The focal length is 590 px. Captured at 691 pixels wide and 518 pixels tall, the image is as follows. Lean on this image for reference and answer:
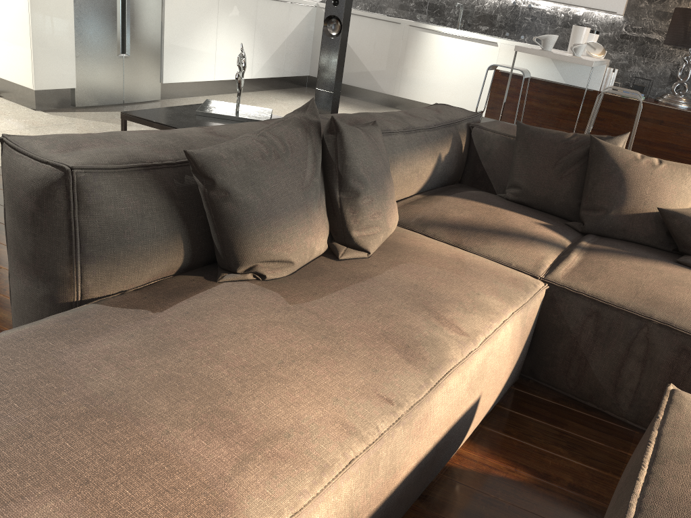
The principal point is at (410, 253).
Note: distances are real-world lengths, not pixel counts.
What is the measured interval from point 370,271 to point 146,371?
2.21ft

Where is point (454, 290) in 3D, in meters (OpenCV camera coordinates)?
(0.12, 0.10, 1.62)

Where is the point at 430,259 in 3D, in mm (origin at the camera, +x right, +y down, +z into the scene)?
(58, 19, 1779)

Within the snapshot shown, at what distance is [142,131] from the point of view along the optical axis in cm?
150

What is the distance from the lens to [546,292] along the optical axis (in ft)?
6.19

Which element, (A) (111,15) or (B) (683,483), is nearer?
(B) (683,483)

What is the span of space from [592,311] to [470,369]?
61 centimetres

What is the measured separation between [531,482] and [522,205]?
122 cm

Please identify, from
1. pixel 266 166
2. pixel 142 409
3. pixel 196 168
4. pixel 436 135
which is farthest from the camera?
pixel 436 135

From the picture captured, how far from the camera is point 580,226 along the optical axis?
7.54 ft

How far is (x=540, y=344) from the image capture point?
1.91 m

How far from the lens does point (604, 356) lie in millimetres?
1815

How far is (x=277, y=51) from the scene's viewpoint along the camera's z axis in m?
6.56

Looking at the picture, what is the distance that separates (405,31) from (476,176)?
15.0 ft

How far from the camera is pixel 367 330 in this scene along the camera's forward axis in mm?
1321

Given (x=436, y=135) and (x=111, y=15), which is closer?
(x=436, y=135)

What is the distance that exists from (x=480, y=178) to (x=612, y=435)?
134 centimetres

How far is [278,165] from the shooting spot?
1451 millimetres

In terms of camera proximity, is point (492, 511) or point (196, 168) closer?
point (196, 168)

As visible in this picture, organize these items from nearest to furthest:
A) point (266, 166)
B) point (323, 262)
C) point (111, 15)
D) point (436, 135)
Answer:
point (266, 166)
point (323, 262)
point (436, 135)
point (111, 15)

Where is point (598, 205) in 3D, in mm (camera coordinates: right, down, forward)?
(719, -182, 2269)

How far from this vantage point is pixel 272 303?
1342 millimetres

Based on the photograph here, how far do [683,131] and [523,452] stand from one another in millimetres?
5380
